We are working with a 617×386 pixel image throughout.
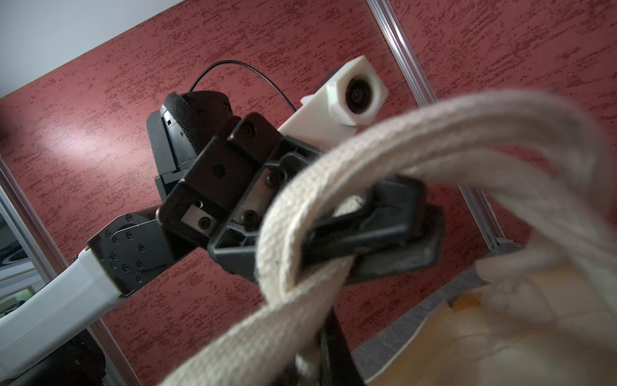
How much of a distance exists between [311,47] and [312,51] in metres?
0.01

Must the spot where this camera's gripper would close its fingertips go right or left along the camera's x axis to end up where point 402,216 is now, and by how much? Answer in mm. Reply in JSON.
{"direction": "right", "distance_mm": 25}

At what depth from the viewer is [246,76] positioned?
565mm

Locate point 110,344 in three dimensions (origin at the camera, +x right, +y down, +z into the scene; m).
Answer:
(-0.481, 0.365, 0.537)

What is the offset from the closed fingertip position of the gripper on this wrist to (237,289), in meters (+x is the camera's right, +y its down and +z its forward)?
(-0.175, 0.201, 0.475)

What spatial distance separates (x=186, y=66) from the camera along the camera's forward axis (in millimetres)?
547

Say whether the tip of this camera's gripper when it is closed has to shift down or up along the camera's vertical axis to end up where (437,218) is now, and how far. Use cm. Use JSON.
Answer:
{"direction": "up", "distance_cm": 4.3}

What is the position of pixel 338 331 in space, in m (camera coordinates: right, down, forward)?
(0.011, 0.045, 0.072)

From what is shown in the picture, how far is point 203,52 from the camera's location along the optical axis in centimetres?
55.2

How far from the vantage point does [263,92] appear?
570 mm

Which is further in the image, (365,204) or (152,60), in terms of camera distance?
(152,60)

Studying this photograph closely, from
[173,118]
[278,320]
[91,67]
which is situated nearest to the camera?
[278,320]

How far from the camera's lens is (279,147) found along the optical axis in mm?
110

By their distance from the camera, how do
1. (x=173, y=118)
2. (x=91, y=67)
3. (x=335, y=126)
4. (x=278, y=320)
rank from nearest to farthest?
(x=278, y=320)
(x=335, y=126)
(x=173, y=118)
(x=91, y=67)

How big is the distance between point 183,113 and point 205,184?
91 mm

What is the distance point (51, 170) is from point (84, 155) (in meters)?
0.08

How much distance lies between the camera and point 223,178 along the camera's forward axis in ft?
0.35

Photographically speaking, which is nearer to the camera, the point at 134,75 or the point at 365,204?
the point at 365,204

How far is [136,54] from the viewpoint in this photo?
0.53 meters

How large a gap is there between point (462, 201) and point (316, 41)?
1.960ft

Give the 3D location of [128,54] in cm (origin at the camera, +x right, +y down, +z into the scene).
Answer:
(-43.5, -30.6, 53.2)

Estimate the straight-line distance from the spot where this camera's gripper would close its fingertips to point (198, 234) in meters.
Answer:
0.06

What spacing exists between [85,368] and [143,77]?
55.3 cm

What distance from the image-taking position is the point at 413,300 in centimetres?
62.4

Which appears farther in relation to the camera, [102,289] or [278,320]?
[102,289]

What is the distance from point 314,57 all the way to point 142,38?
0.43 m

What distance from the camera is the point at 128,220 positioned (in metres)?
0.18
